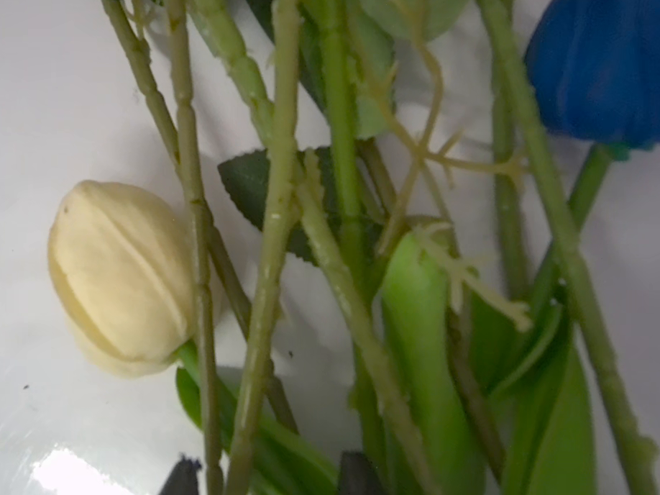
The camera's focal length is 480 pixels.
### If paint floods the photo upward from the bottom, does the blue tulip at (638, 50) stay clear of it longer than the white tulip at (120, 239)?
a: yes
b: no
a

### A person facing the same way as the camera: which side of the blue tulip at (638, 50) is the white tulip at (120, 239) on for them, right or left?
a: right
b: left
b

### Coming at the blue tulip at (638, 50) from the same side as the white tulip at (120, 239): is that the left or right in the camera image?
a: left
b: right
a

